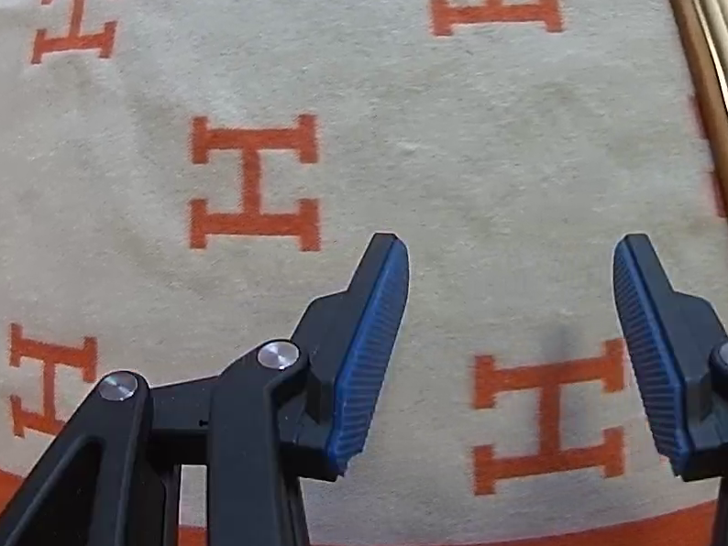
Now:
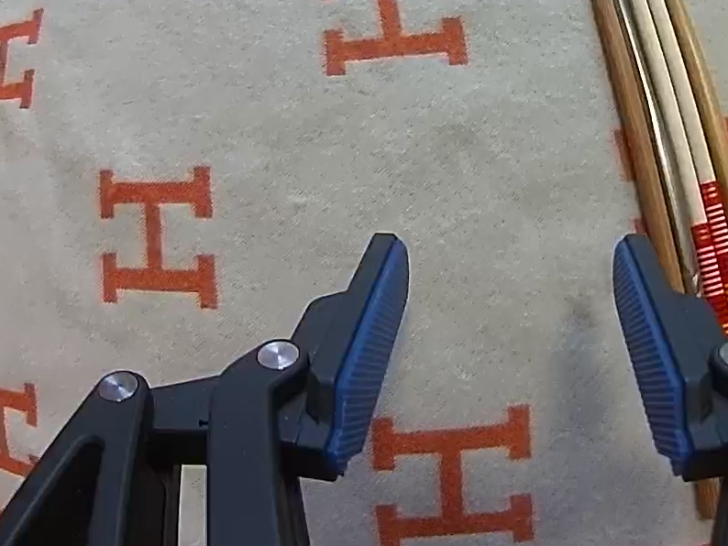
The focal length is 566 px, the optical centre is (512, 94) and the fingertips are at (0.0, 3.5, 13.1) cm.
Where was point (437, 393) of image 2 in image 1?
[540, 328]
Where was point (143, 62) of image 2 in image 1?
[241, 17]
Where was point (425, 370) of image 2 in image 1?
[528, 306]
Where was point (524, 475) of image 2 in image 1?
[618, 408]
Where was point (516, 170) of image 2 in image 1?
[609, 124]
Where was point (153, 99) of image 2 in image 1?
[252, 51]
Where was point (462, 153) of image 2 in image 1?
[562, 108]
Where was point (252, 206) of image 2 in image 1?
[360, 152]
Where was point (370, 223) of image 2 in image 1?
[479, 169]
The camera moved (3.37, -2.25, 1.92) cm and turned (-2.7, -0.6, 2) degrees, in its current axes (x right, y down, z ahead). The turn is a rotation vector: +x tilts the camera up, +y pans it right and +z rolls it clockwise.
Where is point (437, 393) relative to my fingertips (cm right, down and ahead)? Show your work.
In image 1: (540, 328)
Lens distortion: too large to triangulate
Depth by eye ≈ 14.4 cm
Right of the camera ≈ -2.1 cm
Down from the camera ≈ 8.5 cm
Offset = (right, down, depth) − fingertips = (-2.1, 8.5, 14.4) − (0.0, 3.5, 13.1) = (-2.1, 5.0, 1.3) cm
Between the fingers? no
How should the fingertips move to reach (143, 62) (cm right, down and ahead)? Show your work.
In image 1: (241, 17)
Lens distortion: too large to triangulate
Depth by eye ≈ 17.1 cm
Right of the camera ≈ -13.2 cm
Down from the camera ≈ -1.1 cm
Offset = (right, down, depth) − fingertips = (-13.2, -1.1, 17.1) − (0.0, 3.5, 13.1) = (-13.2, -4.6, 4.0) cm
Between the fingers? no
